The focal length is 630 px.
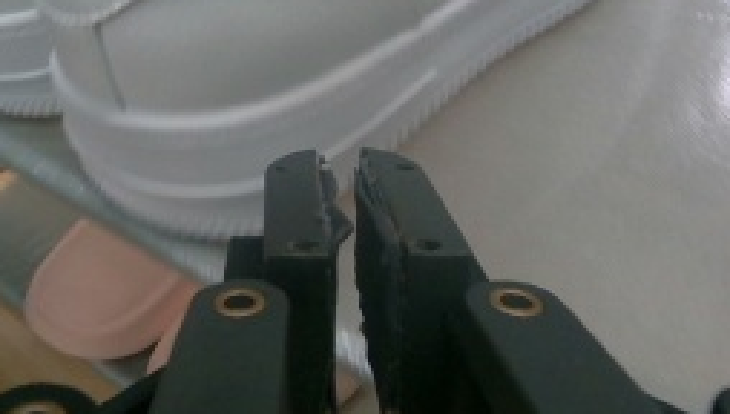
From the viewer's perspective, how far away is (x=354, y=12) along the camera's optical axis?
142 millimetres

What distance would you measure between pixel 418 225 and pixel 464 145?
0.350 ft

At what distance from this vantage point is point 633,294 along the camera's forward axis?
0.15 metres

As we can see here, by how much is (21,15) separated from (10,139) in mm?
38

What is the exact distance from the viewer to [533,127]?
190 mm

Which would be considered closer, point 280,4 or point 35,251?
point 280,4

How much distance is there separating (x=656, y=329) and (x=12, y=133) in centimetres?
17.8

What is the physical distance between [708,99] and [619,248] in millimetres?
68

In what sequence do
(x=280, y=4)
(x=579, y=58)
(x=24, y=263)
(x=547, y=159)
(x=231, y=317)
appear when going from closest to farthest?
(x=231, y=317) < (x=280, y=4) < (x=547, y=159) < (x=579, y=58) < (x=24, y=263)

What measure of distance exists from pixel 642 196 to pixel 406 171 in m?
0.10

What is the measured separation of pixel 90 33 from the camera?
0.399ft

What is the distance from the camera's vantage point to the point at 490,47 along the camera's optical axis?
0.623ft

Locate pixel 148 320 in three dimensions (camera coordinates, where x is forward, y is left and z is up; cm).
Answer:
(31.7, 11.3, -5.9)

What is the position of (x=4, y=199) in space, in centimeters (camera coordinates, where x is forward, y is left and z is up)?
(40.7, 25.1, 0.4)

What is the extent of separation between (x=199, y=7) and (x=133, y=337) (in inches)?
9.35

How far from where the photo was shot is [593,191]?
175mm

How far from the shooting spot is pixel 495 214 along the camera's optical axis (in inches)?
6.71

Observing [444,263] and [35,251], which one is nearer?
[444,263]

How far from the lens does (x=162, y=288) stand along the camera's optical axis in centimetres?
32.6

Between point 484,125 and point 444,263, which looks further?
point 484,125

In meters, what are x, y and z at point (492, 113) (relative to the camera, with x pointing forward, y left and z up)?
(0.193, -0.038, 0.028)

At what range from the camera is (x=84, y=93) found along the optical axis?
0.14 metres

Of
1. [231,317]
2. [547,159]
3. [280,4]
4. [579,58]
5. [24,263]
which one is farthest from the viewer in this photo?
[24,263]
